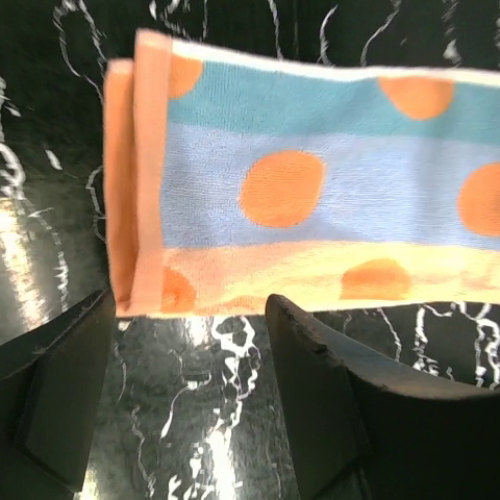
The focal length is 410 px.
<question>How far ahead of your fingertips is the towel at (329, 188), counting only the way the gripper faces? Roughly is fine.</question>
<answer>around 8 cm</answer>
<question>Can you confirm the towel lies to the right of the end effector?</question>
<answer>yes</answer>
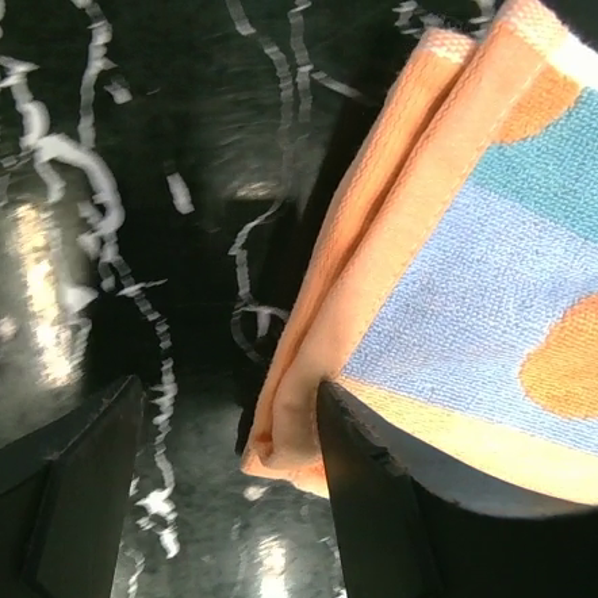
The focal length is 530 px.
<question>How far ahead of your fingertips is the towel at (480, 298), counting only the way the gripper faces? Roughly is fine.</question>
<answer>around 2 cm</answer>
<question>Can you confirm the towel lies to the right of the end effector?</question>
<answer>yes</answer>
